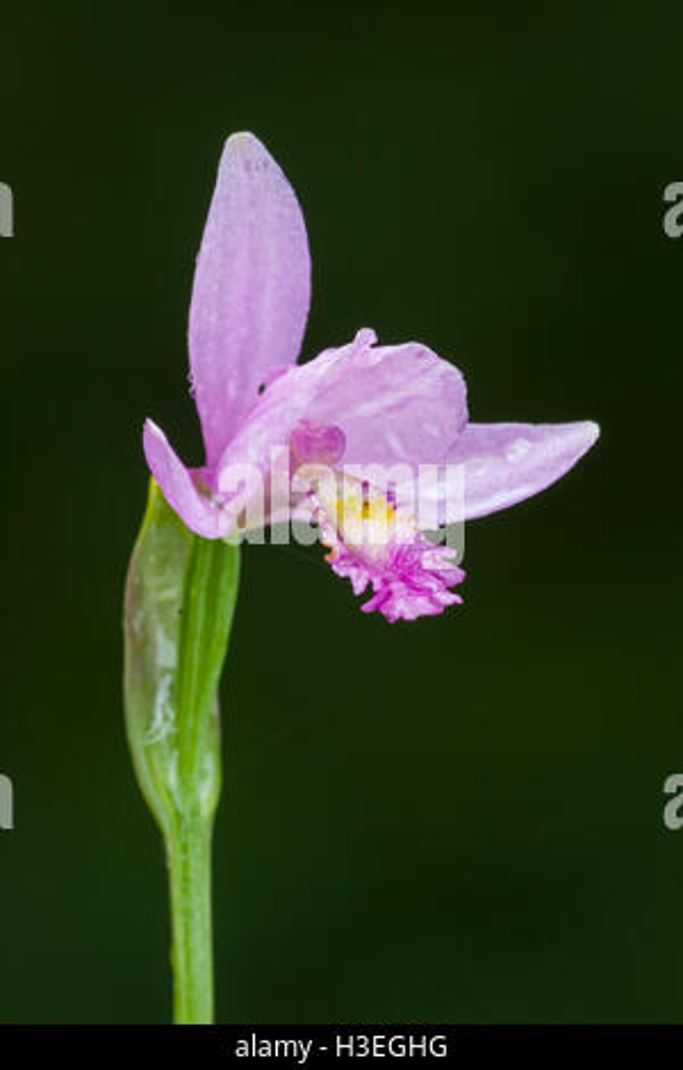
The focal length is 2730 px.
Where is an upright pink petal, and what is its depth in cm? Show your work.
Position in the image: (247, 287)
Edges: (212, 465), (262, 146)
Apparent size = √((262 - 212)² + (465 - 146)²) = 323 px
Real size ≈ 2.0 cm
Distance = focal length · real size / apparent size = 2730 · 2.0 / 323 = 16.9 cm
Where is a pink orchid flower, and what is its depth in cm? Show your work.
Position in the image: (331, 408)
Edges: (199, 258), (458, 599)
Apparent size = √((458 - 199)² + (599 - 258)²) = 428 px
Real size ≈ 2.6 cm
Distance = focal length · real size / apparent size = 2730 · 2.6 / 428 = 16.6 cm
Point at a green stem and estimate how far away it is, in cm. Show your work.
Position in the image: (192, 920)
Edges: (190, 818), (194, 1023)
Apparent size = √((194 - 190)² + (1023 - 818)²) = 205 px
Real size ≈ 1.2 cm
Distance = focal length · real size / apparent size = 2730 · 1.2 / 205 = 16.0 cm
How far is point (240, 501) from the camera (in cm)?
16.1
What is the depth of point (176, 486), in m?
0.157
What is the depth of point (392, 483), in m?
0.169
